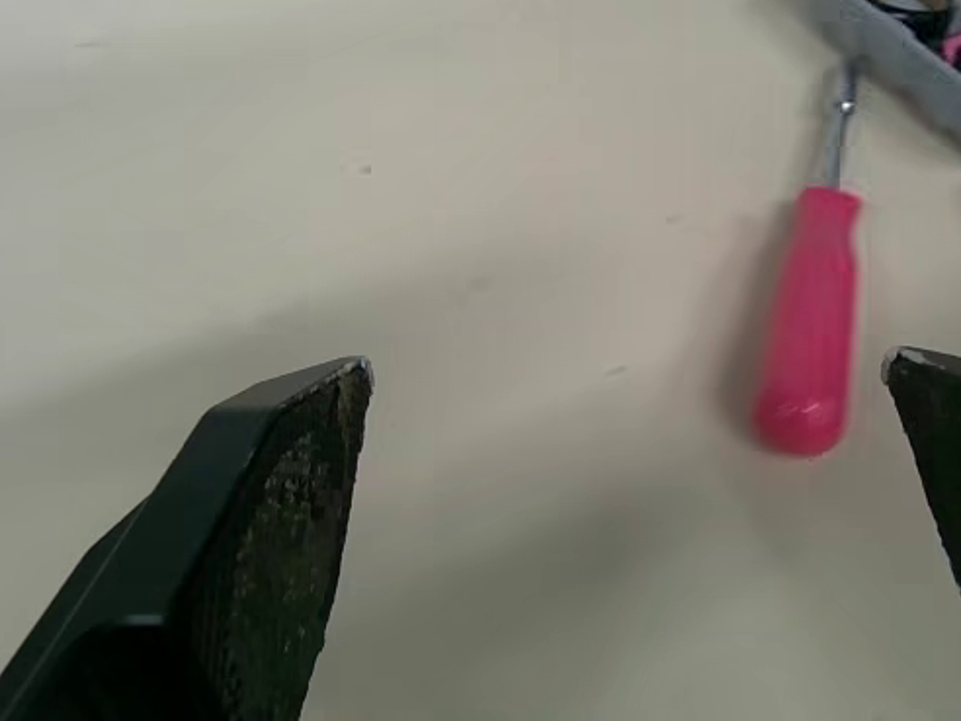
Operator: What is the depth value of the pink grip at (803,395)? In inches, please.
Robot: ~6.5 in.
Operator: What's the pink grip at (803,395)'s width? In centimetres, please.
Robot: ~1.9 cm.
